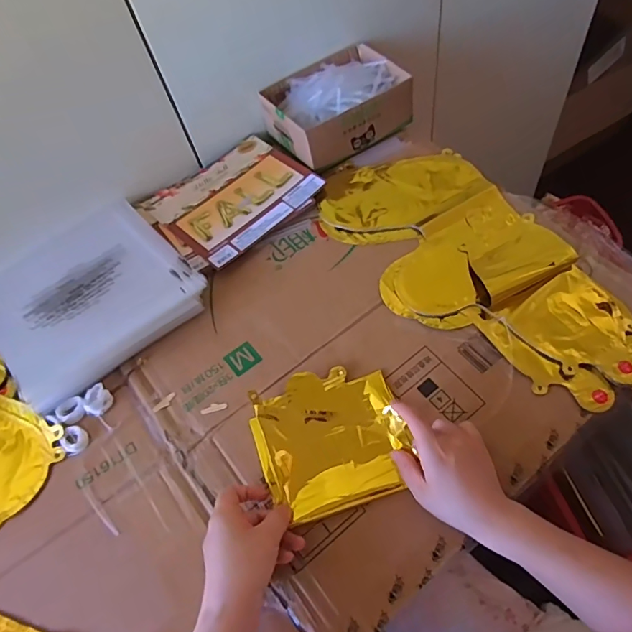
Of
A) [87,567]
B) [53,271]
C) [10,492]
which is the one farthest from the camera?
[53,271]

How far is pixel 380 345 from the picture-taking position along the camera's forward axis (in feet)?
1.705

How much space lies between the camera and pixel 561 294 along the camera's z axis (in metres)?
0.518

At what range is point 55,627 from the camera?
1.376 ft

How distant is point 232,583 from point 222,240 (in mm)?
409

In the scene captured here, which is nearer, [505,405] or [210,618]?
[210,618]

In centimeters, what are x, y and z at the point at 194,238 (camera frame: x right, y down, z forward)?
(-15.1, -9.8, 63.3)

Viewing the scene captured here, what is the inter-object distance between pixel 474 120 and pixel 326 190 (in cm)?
92.5

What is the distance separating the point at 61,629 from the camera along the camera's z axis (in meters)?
0.418

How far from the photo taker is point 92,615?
422 millimetres

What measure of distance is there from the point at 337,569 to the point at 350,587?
1.9cm

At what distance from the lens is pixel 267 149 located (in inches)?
27.84

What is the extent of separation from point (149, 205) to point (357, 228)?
0.949 feet

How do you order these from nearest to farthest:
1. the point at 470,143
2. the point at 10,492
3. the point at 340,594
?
the point at 340,594 < the point at 10,492 < the point at 470,143

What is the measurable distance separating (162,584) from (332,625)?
0.157 meters

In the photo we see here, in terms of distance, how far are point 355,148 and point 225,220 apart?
0.214 metres

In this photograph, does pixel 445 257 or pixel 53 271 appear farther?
pixel 53 271

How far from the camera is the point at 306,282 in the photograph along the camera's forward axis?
1.925ft

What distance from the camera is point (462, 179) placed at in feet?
2.051

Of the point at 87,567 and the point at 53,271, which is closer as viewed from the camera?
the point at 87,567

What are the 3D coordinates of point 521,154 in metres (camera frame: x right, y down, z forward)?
(0.622, -0.482, 1.386)

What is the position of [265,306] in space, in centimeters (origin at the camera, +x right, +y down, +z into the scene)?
(-5.6, -1.0, 57.2)

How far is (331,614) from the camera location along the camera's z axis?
395 millimetres
